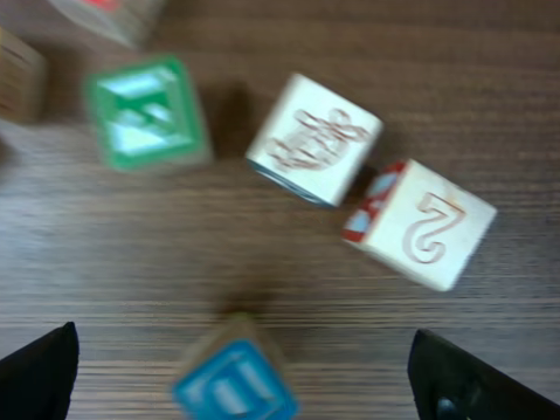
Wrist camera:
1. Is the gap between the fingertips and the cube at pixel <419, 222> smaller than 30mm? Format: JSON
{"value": false}
